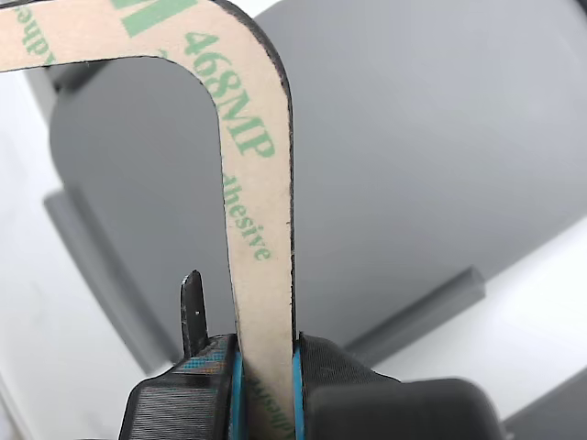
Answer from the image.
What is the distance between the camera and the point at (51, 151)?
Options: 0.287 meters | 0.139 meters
0.287 meters
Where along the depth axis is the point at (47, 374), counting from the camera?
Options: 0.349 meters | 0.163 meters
0.349 meters
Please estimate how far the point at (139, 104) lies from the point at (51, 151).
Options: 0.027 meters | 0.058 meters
0.058 meters
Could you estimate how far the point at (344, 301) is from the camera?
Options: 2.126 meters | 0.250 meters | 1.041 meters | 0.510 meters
0.250 meters
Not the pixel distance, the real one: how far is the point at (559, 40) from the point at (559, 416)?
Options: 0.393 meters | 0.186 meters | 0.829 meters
0.186 meters
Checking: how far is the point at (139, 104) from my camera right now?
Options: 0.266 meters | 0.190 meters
0.266 meters
